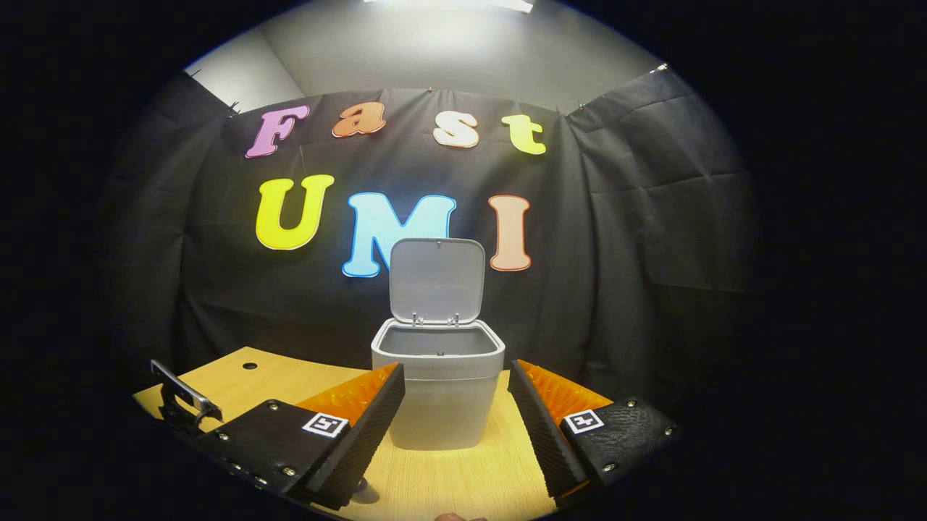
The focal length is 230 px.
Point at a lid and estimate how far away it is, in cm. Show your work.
Location: (436, 265)
Edges: (389, 279), (483, 282)
Size in the image = √((483 − 389)² + (282 − 279)²) = 94 px
Actual size ≈ 20.1 cm
Distance = focal length × actual size / size in the image = 230 × 20.1 / 94 = 49.2 cm
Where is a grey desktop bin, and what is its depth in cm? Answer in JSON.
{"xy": [449, 349], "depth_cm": 50.0}
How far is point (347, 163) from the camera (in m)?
0.677
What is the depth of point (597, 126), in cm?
76.9
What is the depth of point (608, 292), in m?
0.760
